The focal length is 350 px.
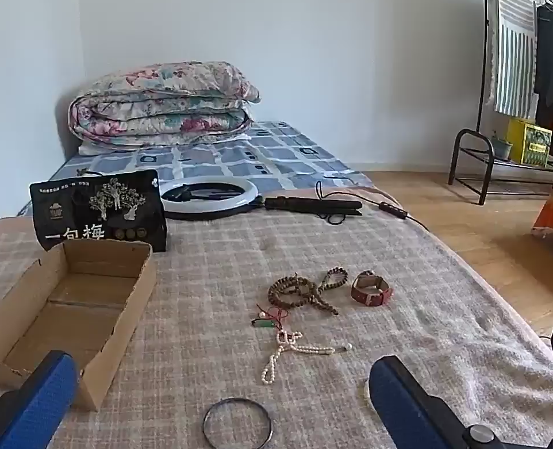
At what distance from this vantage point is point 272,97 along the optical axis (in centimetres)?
182.1

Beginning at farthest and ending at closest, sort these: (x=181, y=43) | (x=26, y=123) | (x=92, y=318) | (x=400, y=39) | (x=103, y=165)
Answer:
(x=400, y=39), (x=181, y=43), (x=103, y=165), (x=26, y=123), (x=92, y=318)

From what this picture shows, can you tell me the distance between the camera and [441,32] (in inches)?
73.70

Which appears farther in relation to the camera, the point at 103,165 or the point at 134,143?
the point at 134,143

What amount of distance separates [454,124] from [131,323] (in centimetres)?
243.7

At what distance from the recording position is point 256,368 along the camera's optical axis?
1.247ft

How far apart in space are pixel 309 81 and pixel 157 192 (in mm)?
1517

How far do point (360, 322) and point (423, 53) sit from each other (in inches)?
81.43

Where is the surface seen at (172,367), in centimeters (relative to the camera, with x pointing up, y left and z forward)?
(-16.3, 11.6, 37.0)

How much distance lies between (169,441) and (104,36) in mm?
1786

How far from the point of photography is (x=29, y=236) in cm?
61.3

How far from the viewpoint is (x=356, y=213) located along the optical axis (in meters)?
0.761

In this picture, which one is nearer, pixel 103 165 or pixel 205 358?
pixel 205 358

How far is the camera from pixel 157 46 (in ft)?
5.046

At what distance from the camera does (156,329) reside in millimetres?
421

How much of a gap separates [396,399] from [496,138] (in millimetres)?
2317

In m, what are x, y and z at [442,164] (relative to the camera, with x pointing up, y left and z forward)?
(0.435, -1.190, 2.300)

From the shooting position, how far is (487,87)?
68.21 inches

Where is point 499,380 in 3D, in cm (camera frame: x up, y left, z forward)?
(-19.0, -30.2, 36.4)

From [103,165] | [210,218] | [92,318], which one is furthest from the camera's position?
[103,165]

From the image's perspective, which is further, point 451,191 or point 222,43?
point 451,191

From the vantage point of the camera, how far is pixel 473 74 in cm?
204.8

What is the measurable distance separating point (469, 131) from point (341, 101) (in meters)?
0.792
